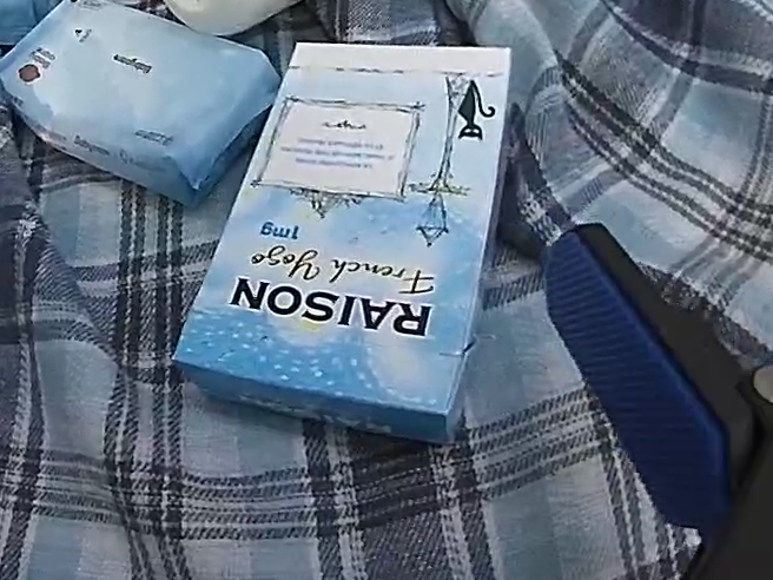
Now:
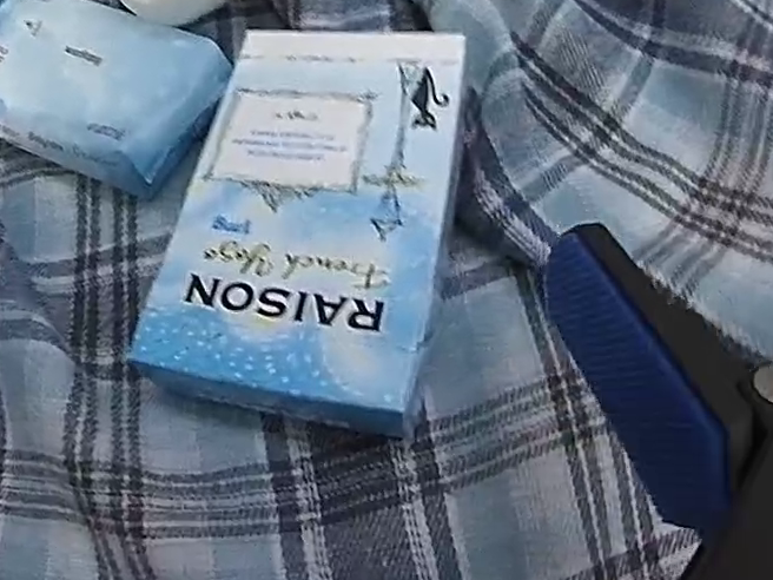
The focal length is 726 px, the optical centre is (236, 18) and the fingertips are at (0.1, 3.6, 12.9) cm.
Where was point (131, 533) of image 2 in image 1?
[169, 534]
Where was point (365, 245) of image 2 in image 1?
[411, 251]
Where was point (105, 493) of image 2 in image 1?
[144, 493]
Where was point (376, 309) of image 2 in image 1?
[421, 313]
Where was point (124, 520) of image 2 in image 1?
[162, 521]
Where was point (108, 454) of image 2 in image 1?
[149, 455]
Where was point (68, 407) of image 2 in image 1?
[110, 408]
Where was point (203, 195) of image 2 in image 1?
[251, 201]
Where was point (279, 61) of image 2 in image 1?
[328, 72]
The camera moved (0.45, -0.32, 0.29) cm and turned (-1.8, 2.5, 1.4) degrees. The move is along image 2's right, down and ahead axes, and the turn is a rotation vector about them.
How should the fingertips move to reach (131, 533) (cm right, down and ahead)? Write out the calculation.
In image 1: (169, 534)
Lens distortion: too large to triangulate
Depth by eye ≈ 11.2 cm
Right of the camera ≈ -2.0 cm
Down from the camera ≈ 9.8 cm
From the fingertips = (right, down, depth) - fingertips = (-2.0, 9.8, 11.2) - (0.1, 3.6, 12.9) = (-2.1, 6.2, -1.7) cm
Between the fingers? no
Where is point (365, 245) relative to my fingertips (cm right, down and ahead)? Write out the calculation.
In image 1: (411, 251)
Lens distortion: too large to triangulate
Depth by eye ≈ 13.4 cm
Right of the camera ≈ 2.5 cm
Down from the camera ≈ 4.4 cm
From the fingertips = (right, down, depth) - fingertips = (2.5, 4.4, 13.4) - (0.1, 3.6, 12.9) = (2.4, 0.8, 0.5) cm
Between the fingers? maybe
